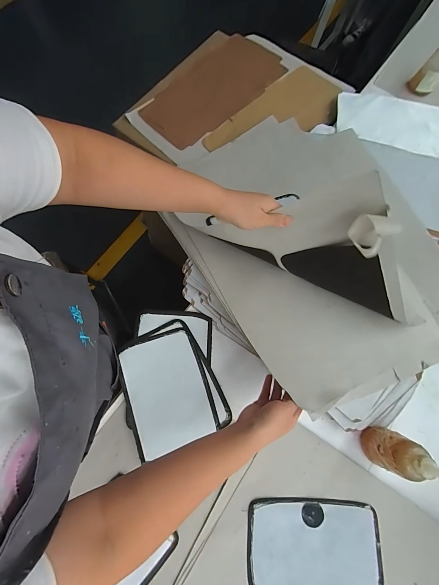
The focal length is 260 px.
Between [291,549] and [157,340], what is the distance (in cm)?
42.1

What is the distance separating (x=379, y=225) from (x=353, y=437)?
0.403m

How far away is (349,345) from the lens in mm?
471

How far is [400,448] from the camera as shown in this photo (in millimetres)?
421

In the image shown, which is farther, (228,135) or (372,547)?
(228,135)

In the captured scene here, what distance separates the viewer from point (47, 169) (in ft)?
0.725

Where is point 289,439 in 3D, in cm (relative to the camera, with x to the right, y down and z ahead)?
(12.6, 27.2, 48.1)

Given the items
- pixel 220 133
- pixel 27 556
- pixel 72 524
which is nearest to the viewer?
pixel 27 556

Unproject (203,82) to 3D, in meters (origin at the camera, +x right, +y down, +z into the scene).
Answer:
(-0.046, -0.554, 0.704)

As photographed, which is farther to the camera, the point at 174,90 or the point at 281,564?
the point at 174,90

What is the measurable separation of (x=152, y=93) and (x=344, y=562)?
3.543ft

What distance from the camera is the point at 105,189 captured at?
1.015ft

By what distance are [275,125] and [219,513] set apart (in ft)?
2.689

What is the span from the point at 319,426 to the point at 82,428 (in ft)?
1.447

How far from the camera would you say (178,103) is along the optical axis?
2.287 ft

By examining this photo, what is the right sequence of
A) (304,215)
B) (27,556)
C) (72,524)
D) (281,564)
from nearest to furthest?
(27,556) → (72,524) → (304,215) → (281,564)

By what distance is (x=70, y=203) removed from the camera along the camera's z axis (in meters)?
0.318

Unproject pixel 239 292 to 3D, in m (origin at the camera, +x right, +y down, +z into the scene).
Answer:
(0.034, 0.002, 0.497)

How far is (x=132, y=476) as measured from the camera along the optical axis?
1.001 ft

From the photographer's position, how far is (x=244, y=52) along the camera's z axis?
74.2 cm

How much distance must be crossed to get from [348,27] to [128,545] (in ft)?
7.478

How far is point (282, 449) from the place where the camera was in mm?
475
